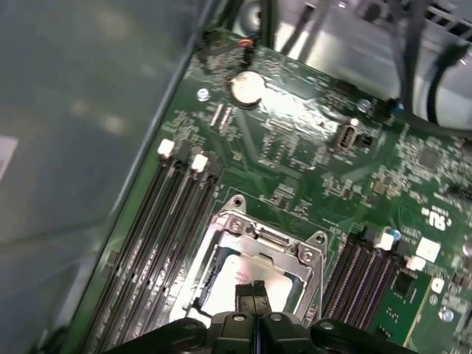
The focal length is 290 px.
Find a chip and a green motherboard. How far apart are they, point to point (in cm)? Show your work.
Chip: at (430, 158), depth ~ 18.5 cm
Green motherboard: at (317, 158), depth ~ 18.3 cm
Gap across the image ~ 7.3 cm
Depth gap = 18.5 - 18.3 = 0.2 cm
Distance = sqrt(gap across the image**2 + depth gap**2) = sqrt(7.3**2 + 0.2**2) = 7.3 cm
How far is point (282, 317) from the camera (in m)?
0.11
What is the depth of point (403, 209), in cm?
18.4
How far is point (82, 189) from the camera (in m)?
0.13
